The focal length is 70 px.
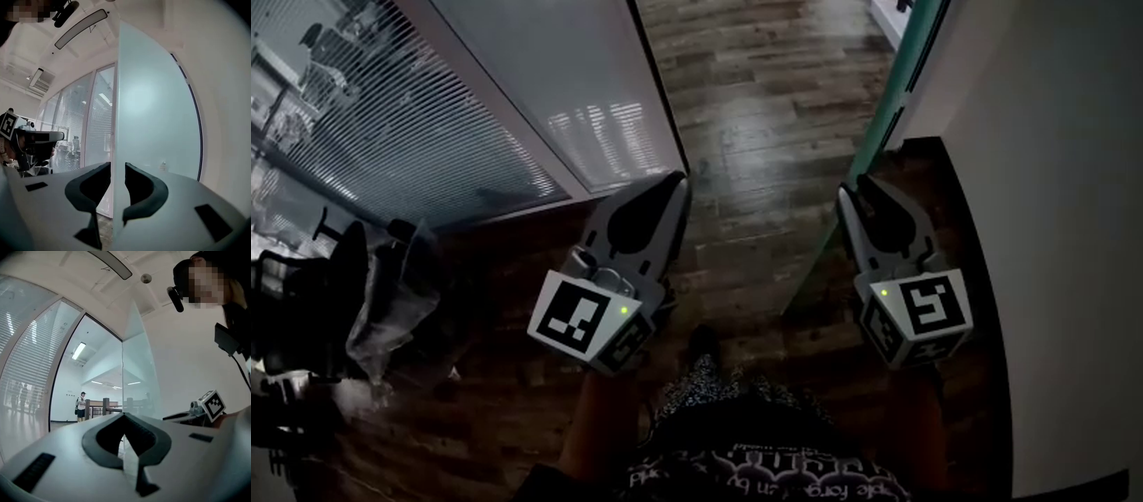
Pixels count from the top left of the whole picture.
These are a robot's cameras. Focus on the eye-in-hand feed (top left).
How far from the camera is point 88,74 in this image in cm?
119.8

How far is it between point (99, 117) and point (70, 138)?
641 millimetres

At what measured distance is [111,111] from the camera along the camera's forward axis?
0.881 m

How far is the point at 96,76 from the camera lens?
111.4 centimetres

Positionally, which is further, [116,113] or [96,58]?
[96,58]

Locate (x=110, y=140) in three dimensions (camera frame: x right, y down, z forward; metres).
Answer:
(-0.175, 0.172, 0.817)

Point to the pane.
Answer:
[154,112]

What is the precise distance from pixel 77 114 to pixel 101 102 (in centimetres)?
49.2

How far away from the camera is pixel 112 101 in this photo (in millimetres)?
905

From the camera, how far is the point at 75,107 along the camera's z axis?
109.3cm

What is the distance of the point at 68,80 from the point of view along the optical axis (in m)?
1.414

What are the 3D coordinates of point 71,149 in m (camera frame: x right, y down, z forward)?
(-0.836, 0.386, 0.952)

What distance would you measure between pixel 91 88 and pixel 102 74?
12.14 inches

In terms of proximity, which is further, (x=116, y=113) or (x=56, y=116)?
(x=56, y=116)

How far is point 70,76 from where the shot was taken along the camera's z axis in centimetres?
145.3

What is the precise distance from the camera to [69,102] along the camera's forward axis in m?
1.197

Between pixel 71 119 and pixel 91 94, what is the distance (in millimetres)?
558

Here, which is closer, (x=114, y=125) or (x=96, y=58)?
(x=114, y=125)
